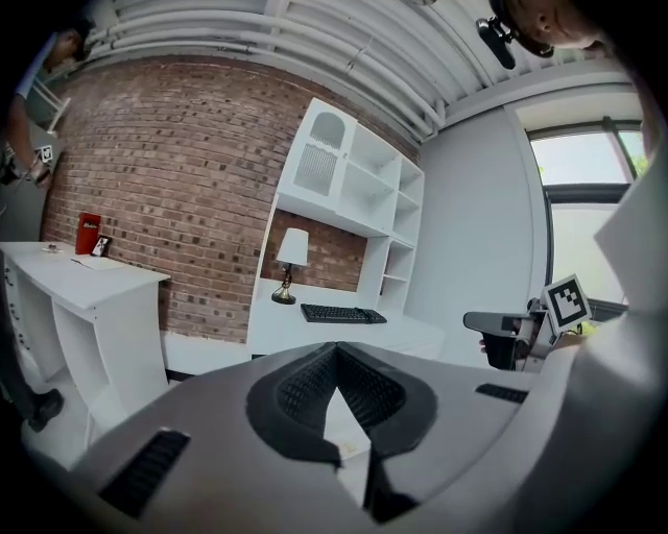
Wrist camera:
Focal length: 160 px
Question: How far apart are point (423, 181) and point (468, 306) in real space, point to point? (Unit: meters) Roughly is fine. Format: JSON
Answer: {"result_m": 1.03}

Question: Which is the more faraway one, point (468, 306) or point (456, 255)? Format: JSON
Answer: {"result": "point (456, 255)"}

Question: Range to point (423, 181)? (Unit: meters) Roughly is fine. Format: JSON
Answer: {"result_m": 1.08}

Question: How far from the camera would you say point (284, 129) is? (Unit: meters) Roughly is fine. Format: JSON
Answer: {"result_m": 0.87}

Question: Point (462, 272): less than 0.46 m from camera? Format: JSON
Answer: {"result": false}

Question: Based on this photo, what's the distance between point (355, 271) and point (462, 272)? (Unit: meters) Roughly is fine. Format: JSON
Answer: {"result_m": 0.85}

